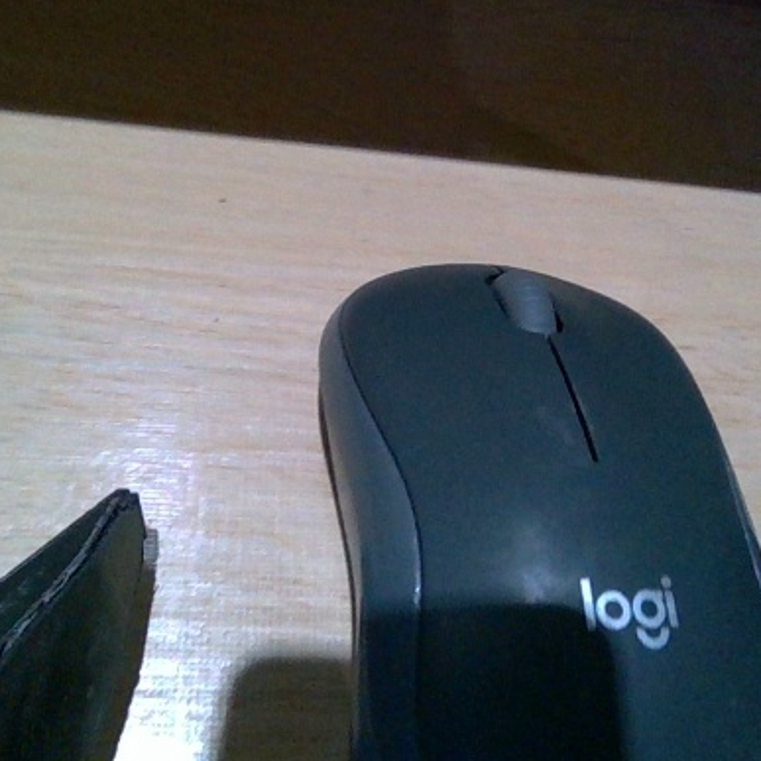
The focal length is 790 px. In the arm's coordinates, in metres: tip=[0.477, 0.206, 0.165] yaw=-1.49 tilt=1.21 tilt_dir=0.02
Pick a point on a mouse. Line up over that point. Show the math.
Mouse: pixel (549, 553)
Spot straight below the gripper: (453, 521)
Error right in the image ≈ 0.008 m
Error up in the image ≈ -0.009 m
Image right, in the arm's axes = (cos(yaw), sin(yaw)) = (cos(-1.49), sin(-1.49)) = (0.081, -0.997)
Image up, in the arm's axes = (-sin(yaw), cos(yaw)) = (0.997, 0.081)
Move = error right × image right + error up × image up = 0.008 × (0.081, -0.997) + (-0.009) × (0.997, 0.081) = (-0.008, -0.009) m
Goal = tip + move = (0.477, 0.206) + (-0.008, -0.009) = (0.469, 0.197) m
Distance to move = √((-0.008)² + (-0.009)²) = 0.012 m
Lined up before moving (within 0.02 m)? 0.012 < 0.02, so yes
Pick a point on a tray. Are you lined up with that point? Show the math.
Tray: pixel (0, 258)
Spot straight below the gripper: (453, 521)
Error right in the image ≈ -0.075 m
Error up in the image ≈ 0.050 m
Image right, in the arm's axes = (cos(yaw), sin(yaw)) = (cos(-1.49), sin(-1.49)) = (0.081, -0.997)
Image up, in the arm's axes = (-sin(yaw), cos(yaw)) = (0.997, 0.081)
Move = error right × image right + error up × image up = -0.075 × (0.081, -0.997) + 0.050 × (0.997, 0.081) = (0.044, 0.079) m
Goal = tip + move = (0.477, 0.206) + (0.044, 0.079) = (0.521, 0.285) m
Distance to move = √(0.044² + 0.079²) = 0.090 m
Lined up (within 0.02 m)? 0.090 ≥ 0.02, so no
